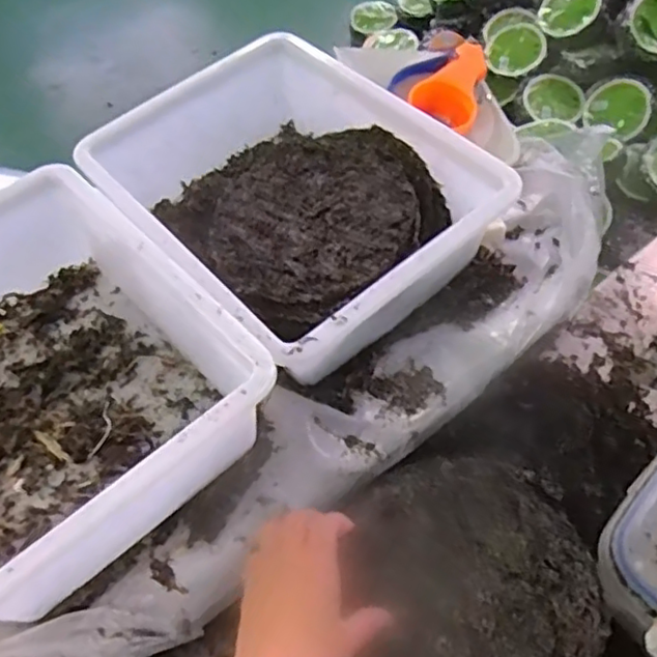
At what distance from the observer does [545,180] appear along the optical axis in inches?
28.05

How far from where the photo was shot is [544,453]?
2.311 feet

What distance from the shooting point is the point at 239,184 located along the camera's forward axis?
0.69 meters

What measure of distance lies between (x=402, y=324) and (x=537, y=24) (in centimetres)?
157.4

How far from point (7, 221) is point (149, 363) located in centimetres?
20.7

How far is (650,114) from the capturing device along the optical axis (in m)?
1.65

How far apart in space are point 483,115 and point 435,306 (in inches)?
10.98

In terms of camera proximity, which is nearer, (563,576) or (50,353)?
(563,576)

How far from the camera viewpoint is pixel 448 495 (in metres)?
0.53

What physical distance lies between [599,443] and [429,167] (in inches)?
13.82

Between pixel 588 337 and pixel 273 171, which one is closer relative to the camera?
pixel 273 171

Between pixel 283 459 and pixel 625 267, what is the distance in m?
0.57

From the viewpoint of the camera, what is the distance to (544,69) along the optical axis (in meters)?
1.84

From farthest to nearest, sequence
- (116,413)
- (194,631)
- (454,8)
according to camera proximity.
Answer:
1. (454,8)
2. (116,413)
3. (194,631)

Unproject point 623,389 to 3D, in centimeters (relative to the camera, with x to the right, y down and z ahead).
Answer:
(35.0, 7.2, 78.5)

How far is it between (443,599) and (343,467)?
0.13m

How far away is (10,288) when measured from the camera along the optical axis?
2.283 ft

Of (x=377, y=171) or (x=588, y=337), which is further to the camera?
(x=588, y=337)

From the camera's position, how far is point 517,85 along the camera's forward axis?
1816 mm

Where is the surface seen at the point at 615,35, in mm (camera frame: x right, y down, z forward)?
(732, -748, 1690)

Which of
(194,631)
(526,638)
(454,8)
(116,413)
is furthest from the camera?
(454,8)

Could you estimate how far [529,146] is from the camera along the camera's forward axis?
78.4 centimetres

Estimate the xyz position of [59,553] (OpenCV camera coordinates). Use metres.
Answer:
(-0.173, 0.145, 0.425)
